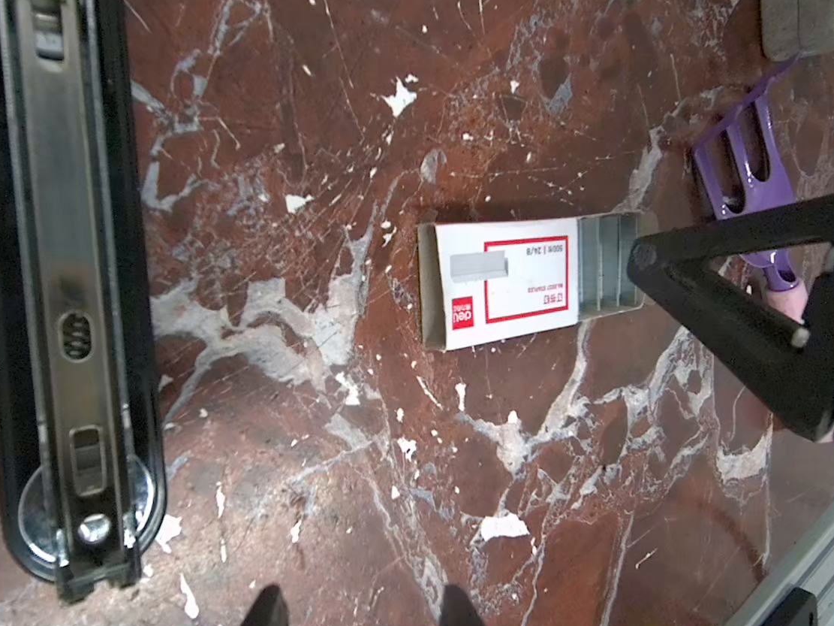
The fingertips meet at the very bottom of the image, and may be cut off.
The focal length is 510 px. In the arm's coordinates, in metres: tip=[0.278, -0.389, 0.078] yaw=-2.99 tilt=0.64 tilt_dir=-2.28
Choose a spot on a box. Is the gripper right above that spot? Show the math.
Box: at (522, 277)
Going straight down, the gripper lands at: (246, 494)
Gap right in the image ≈ 0.098 m
Gap up in the image ≈ 0.061 m
Image right, in the arm's axes = (cos(yaw), sin(yaw)) = (cos(-2.99), sin(-2.99)) = (-0.989, -0.151)
Image up, in the arm's axes = (-sin(yaw), cos(yaw)) = (0.151, -0.989)
Move = gap right · image right + gap up · image up = 0.098 · (-0.989, -0.151) + 0.061 · (0.151, -0.989) = (-0.088, -0.075) m
Goal = tip + move = (0.278, -0.389) + (-0.088, -0.075) = (0.190, -0.464) m
Length of the move = √((-0.088)² + (-0.075)²) = 0.116 m
Lined up (within 0.02 m)? 0.116 ≥ 0.02, so no
